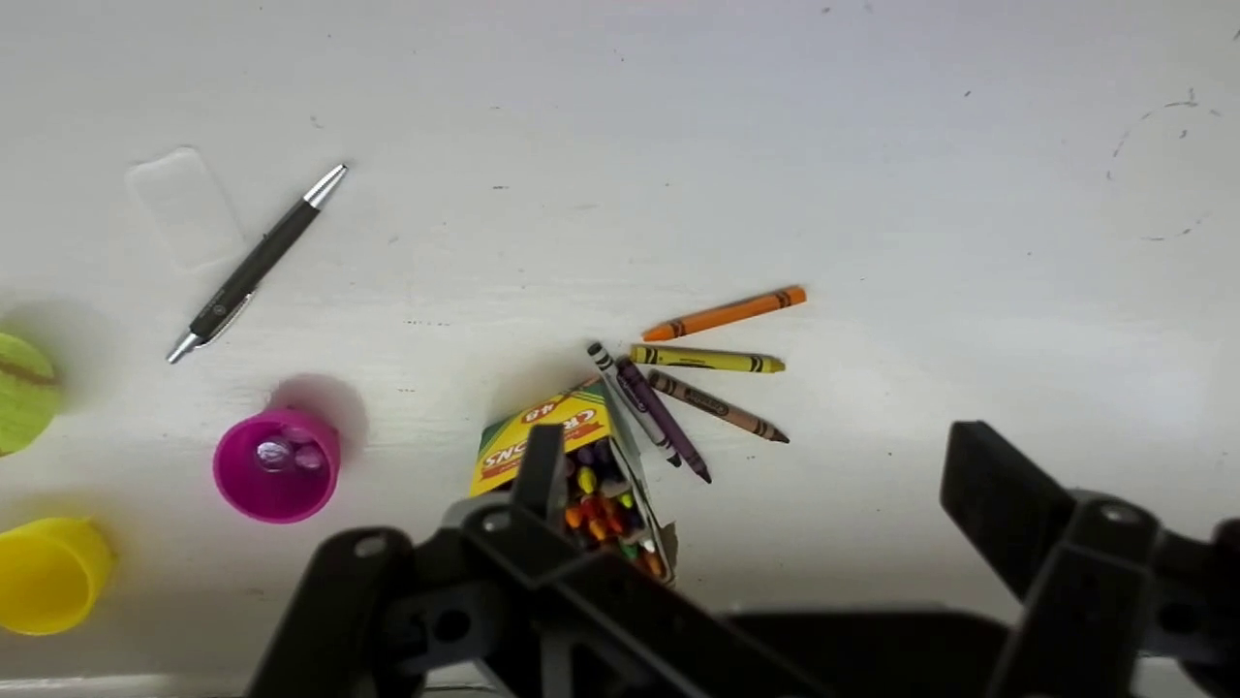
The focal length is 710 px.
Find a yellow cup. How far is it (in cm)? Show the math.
Position in the image: (53, 551)
Endpoints: (56, 518), (56, 632)
Apparent size = 632 - 518 = 114 px
Actual size ≈ 6.2 cm
Distance from the camera = focal length · actual size / apparent size = 710 · 6.2 / 114 = 38.6 cm
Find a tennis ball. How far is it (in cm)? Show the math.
Position in the image: (27, 374)
Endpoints: (30, 345), (30, 444)
Apparent size = 444 - 345 = 99 px
Actual size ≈ 4.7 cm
Distance from the camera = focal length · actual size / apparent size = 710 · 4.7 / 99 = 33.7 cm
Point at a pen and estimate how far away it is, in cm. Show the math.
Position in the image: (234, 294)
Endpoints: (183, 356), (342, 164)
Apparent size = √((342 - 183)² + (356 - 164)²) = 249 px
Actual size ≈ 13.0 cm
Distance from the camera = focal length · actual size / apparent size = 710 · 13.0 / 249 = 37.1 cm
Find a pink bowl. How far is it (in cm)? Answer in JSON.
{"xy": [277, 497], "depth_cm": 37.5}
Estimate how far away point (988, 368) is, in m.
0.42
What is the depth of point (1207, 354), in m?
0.43
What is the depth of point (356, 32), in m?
0.34
